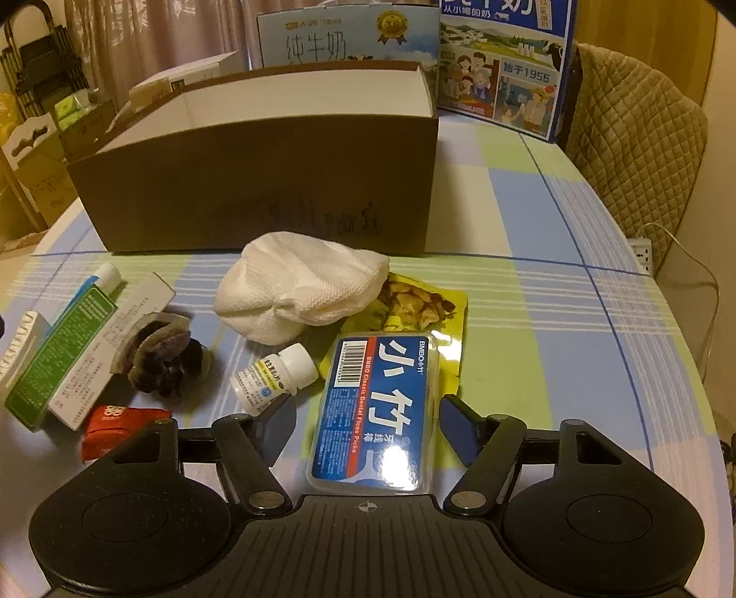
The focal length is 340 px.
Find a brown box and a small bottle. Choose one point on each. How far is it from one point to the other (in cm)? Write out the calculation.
Brown box: pixel (320, 150), depth ≈ 21.1 cm
Small bottle: pixel (290, 370), depth ≈ 18.7 cm
Difference in the image plane ≈ 14.3 cm
Depth difference = 21.1 − 18.7 = 2.4 cm
Straight-line distance = √(difference in the image plane² + depth difference²) = √(14.3² + 2.4²) = 14.5 cm
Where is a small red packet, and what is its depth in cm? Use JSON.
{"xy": [111, 424], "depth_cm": 15.5}
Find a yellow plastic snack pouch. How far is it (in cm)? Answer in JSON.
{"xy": [407, 304], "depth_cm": 22.4}
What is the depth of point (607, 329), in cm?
22.6
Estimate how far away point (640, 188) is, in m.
0.550
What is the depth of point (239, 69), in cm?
48.5
